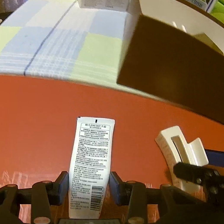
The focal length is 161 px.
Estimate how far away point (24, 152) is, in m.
0.180
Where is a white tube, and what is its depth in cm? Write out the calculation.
Position in the image: (91, 163)
Edge pixels: (69, 166), (110, 170)
Apparent size = sqrt((110 - 69)^2 + (170 - 166)^2) = 41 px
True size ≈ 4.1 cm
Depth = focal length * true size / apparent size = 161 * 4.1 / 41 = 16.1 cm
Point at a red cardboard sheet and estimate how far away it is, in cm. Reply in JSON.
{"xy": [18, 133], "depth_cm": 18.8}
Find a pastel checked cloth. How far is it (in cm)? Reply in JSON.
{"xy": [55, 46], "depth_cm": 25.4}
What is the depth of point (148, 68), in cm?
18.6
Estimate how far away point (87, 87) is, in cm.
22.7
